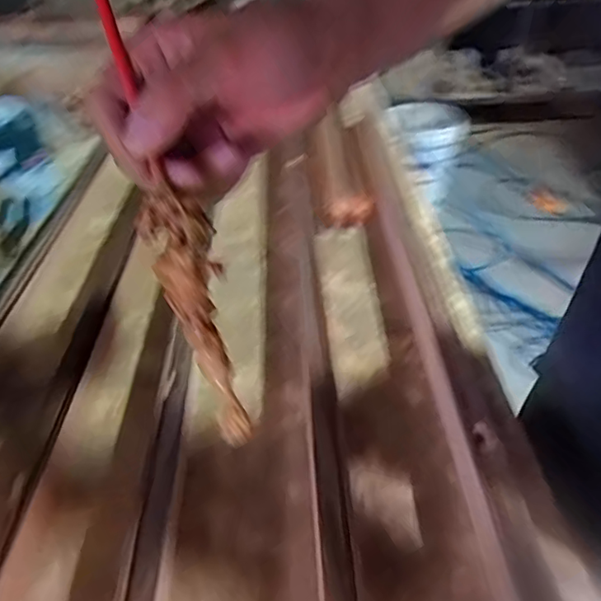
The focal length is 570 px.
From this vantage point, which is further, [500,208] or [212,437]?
[500,208]

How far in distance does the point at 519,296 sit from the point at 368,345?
57.92 inches

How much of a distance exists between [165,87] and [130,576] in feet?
1.113

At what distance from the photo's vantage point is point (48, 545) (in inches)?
17.90

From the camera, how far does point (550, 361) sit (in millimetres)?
599

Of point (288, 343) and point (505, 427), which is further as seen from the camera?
point (288, 343)

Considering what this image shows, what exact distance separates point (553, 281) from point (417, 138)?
68.2cm

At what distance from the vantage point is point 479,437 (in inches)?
20.47

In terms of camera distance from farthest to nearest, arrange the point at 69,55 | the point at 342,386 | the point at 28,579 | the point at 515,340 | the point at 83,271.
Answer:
1. the point at 515,340
2. the point at 69,55
3. the point at 83,271
4. the point at 342,386
5. the point at 28,579

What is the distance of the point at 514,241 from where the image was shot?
2.253 metres

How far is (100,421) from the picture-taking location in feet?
1.934

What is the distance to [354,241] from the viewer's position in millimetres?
845

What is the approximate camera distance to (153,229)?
0.891 feet

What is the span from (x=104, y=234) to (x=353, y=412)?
52.3cm

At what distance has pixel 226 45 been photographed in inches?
11.13

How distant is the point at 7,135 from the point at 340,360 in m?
0.740

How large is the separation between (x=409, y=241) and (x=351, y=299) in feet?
0.411

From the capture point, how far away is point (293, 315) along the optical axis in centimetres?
72.3

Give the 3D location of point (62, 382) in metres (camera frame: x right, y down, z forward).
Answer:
(-0.267, 0.092, 0.619)

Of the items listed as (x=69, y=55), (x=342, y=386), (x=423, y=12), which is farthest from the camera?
(x=69, y=55)

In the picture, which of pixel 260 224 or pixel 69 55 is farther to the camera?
pixel 69 55

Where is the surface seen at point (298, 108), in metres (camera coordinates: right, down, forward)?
(-0.002, -0.103, 0.315)

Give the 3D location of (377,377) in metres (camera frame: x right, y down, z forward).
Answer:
(0.086, 0.086, 0.643)
